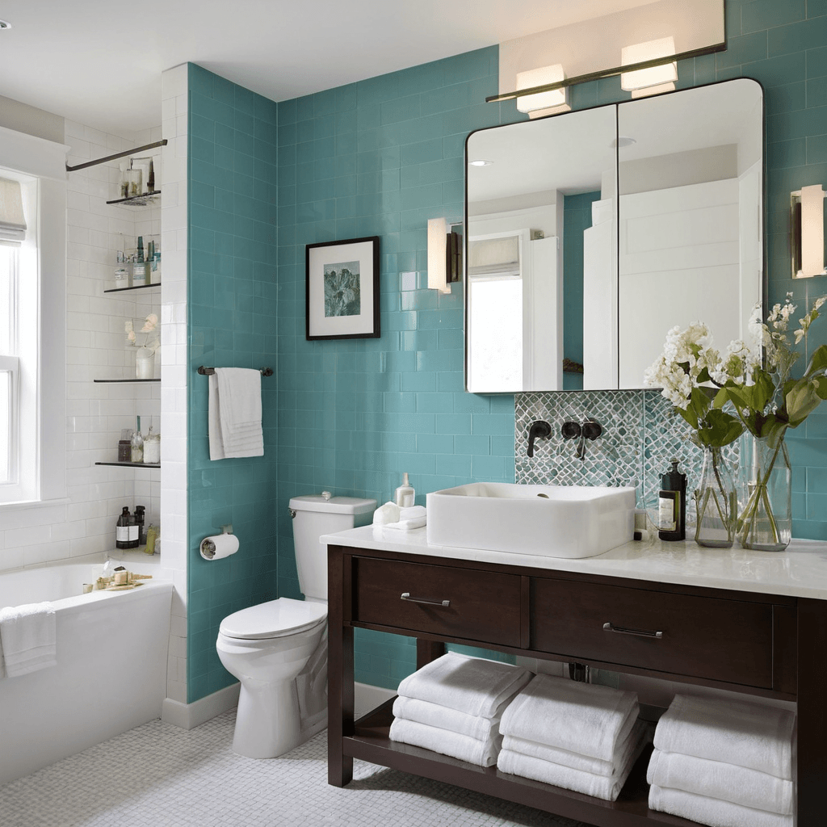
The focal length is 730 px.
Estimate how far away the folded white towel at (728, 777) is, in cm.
186.7
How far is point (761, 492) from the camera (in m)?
2.139
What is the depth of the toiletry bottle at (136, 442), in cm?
349.0
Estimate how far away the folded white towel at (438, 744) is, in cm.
228.9
